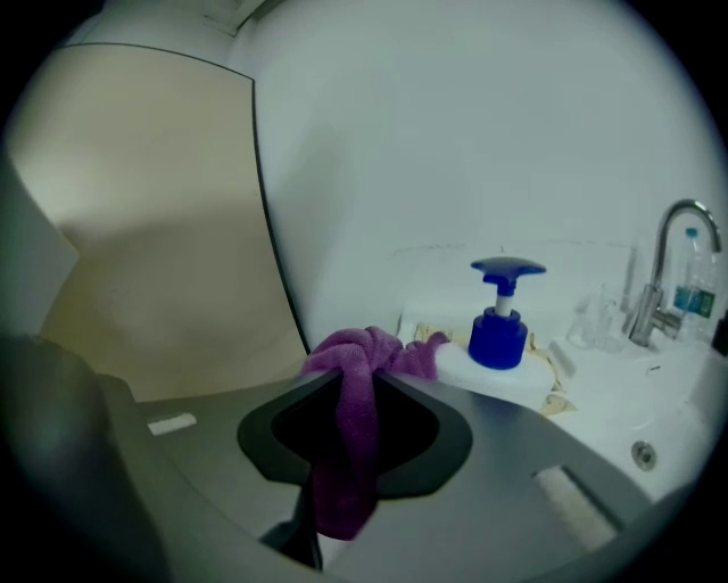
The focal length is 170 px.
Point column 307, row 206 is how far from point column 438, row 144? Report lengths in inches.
12.6 in
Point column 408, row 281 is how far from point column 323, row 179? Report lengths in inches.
12.0 in
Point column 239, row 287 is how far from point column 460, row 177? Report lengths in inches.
20.6 in
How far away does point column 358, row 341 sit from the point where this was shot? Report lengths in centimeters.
11.1 cm
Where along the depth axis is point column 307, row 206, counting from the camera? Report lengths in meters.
0.396 m
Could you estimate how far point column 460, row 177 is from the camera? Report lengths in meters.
0.243 m
